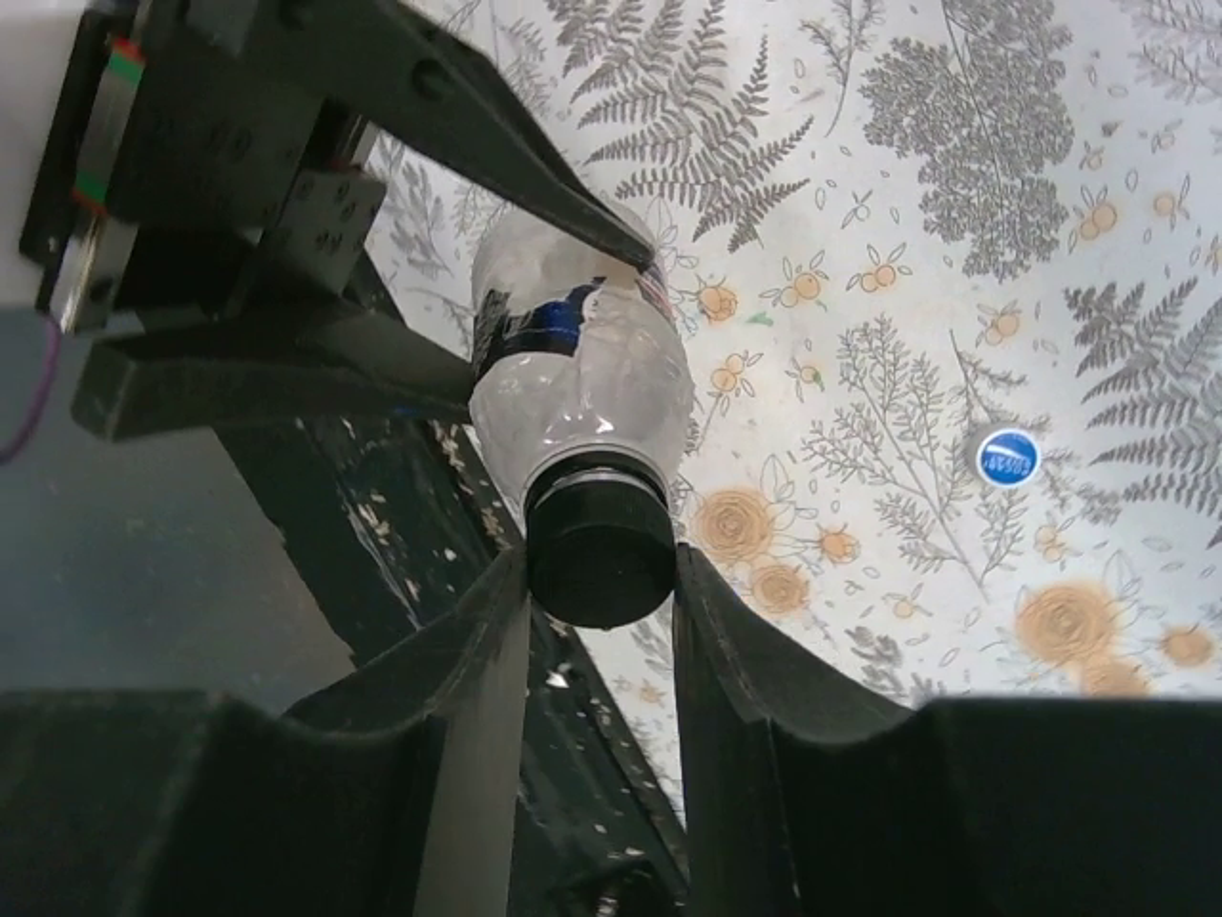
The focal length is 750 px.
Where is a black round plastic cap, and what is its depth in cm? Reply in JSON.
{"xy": [600, 535], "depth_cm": 13.5}
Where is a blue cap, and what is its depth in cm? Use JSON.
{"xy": [1007, 453], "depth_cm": 34.9}
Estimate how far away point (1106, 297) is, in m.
0.341
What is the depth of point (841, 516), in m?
0.386
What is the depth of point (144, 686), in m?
0.509
